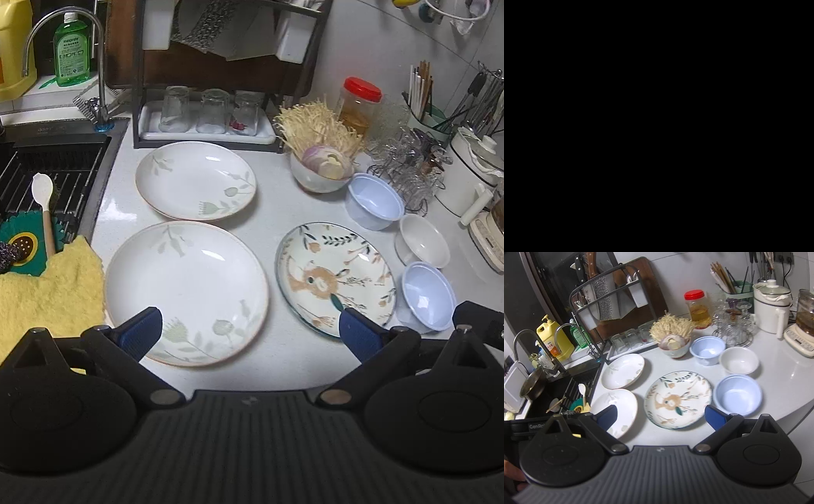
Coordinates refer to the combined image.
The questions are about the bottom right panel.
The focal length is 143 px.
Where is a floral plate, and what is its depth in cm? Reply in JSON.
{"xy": [677, 399], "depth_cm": 38.5}
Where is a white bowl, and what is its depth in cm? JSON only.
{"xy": [738, 363], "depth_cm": 41.3}
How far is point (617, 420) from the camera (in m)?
0.399
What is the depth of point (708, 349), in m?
0.504
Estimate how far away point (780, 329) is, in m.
0.376
